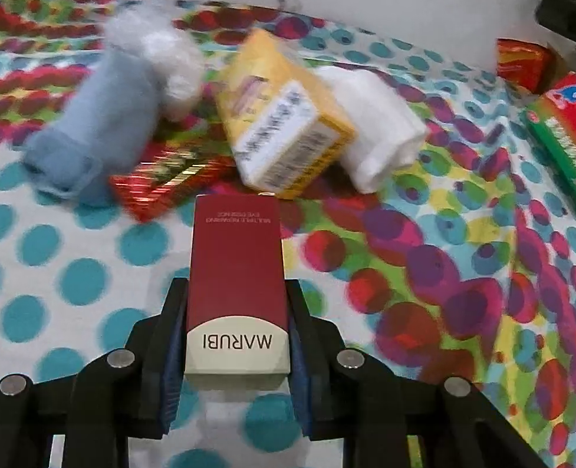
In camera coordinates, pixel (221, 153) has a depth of 20 cm.
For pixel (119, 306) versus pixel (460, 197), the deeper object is pixel (460, 197).
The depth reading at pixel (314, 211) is 19 cm.
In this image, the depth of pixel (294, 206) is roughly 19 cm.
